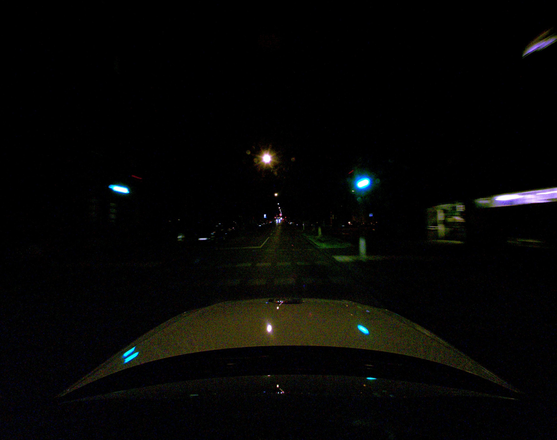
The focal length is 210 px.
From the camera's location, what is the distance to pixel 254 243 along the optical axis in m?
14.2

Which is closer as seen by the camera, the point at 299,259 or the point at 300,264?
the point at 300,264

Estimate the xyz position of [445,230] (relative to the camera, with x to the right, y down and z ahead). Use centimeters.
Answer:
(1133, 83, 1452)

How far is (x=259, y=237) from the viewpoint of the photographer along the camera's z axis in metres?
19.9

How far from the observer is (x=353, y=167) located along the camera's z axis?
24.3 ft

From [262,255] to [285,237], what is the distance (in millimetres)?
9398

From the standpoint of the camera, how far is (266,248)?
11362 millimetres

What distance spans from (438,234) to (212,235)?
1513 cm

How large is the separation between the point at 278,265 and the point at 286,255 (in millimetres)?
1793

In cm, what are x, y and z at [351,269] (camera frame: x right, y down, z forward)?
(202, 148, 612)

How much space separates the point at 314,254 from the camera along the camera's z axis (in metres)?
9.14

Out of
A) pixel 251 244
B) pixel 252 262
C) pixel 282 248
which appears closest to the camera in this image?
pixel 252 262

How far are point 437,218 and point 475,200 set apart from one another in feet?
10.9

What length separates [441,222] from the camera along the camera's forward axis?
13.8 m

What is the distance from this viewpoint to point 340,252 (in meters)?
9.12

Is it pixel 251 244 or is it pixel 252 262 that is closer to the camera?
pixel 252 262

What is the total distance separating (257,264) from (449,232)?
41.7 feet

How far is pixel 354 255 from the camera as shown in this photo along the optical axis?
832 centimetres

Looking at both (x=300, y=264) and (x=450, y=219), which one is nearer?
(x=300, y=264)

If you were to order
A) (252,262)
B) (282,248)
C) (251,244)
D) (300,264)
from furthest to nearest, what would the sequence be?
(251,244), (282,248), (252,262), (300,264)

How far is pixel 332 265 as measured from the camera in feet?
22.4

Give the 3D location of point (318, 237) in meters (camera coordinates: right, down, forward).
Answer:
(2.85, 1.44, 16.50)

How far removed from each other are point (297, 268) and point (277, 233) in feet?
60.0
